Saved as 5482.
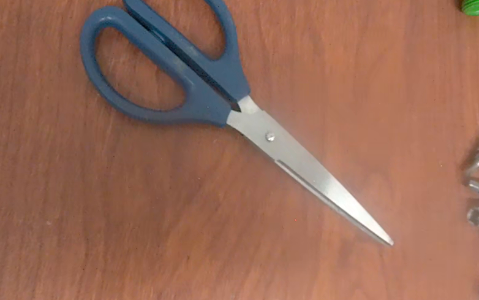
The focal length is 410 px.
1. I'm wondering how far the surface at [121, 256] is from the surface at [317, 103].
11.2 centimetres.
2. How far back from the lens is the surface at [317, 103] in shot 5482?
20.4 centimetres.
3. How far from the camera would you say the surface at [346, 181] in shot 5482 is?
20.0 centimetres.
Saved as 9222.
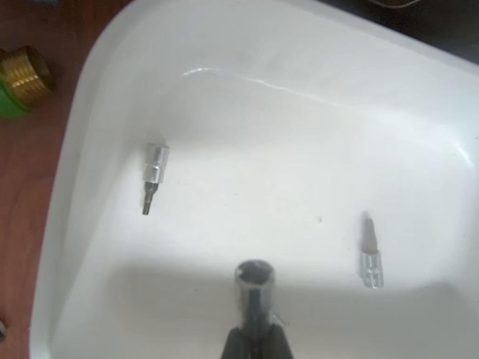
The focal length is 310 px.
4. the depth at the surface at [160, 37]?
12.1 centimetres.
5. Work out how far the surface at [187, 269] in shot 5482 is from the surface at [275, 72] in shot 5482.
9.5 centimetres.
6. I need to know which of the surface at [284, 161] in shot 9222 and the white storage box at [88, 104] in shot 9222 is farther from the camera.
The surface at [284, 161] in shot 9222.
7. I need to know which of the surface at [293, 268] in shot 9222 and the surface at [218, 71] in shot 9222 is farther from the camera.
The surface at [293, 268] in shot 9222.
